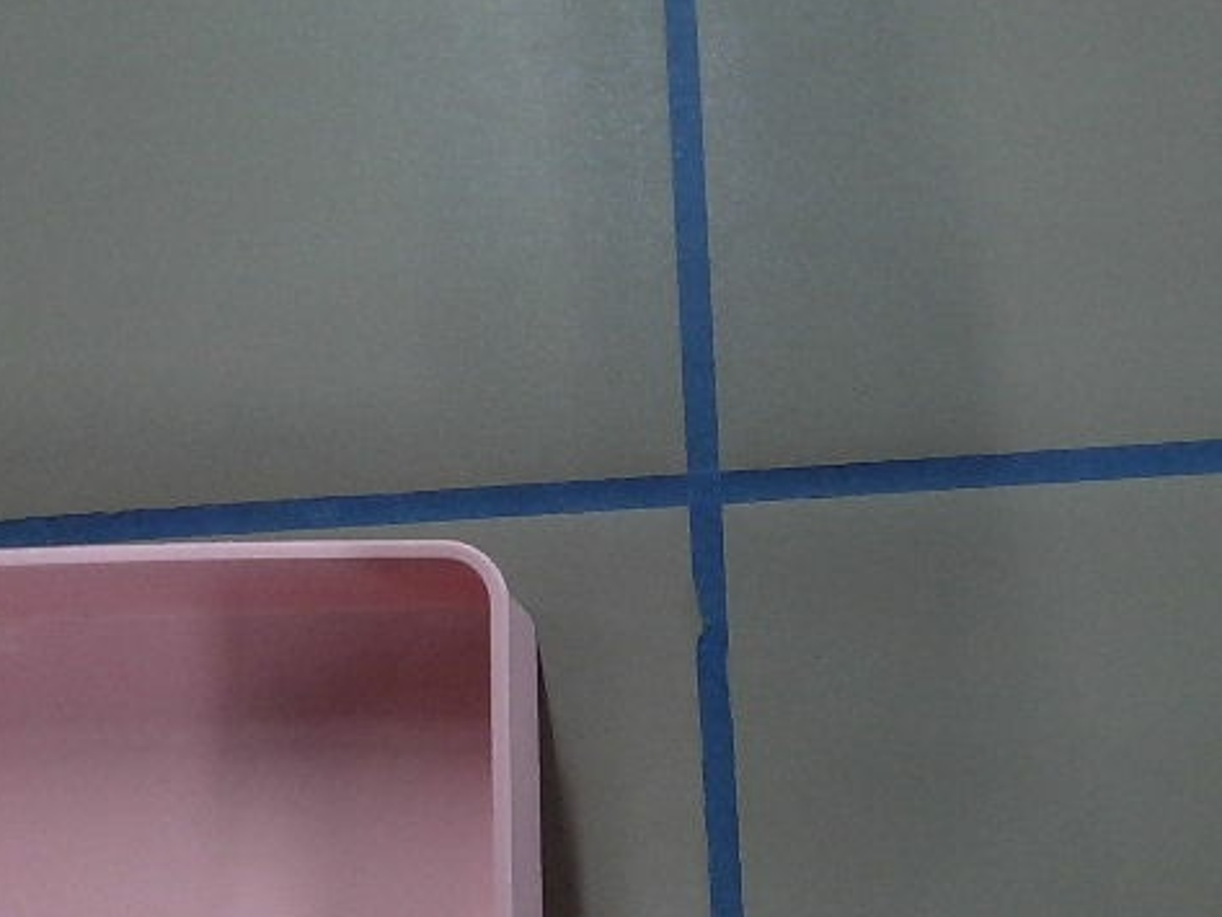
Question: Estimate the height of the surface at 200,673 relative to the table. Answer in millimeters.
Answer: ~0mm.

